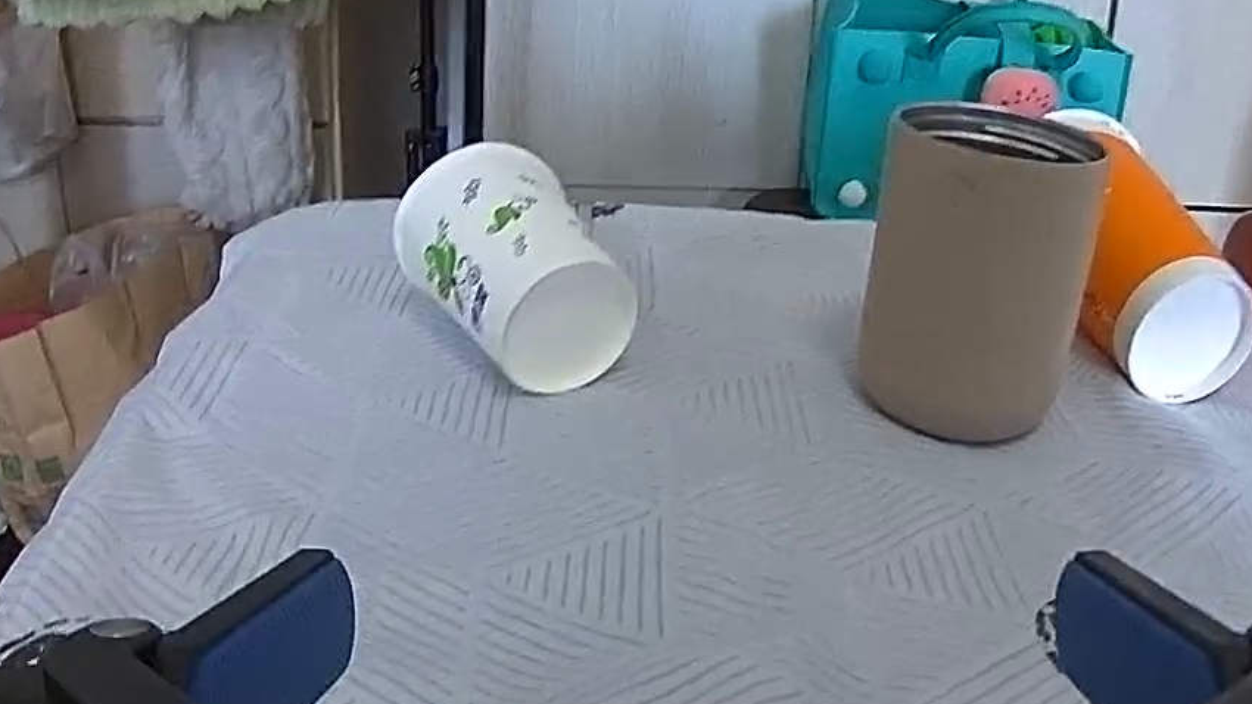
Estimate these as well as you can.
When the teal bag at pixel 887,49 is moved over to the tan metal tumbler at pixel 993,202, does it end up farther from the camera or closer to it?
Closer.
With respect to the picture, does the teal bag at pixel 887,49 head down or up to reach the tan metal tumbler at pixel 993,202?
Down.
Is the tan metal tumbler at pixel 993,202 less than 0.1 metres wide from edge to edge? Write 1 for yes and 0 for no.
1
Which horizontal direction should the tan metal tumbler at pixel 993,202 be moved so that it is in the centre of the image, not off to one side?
Left.
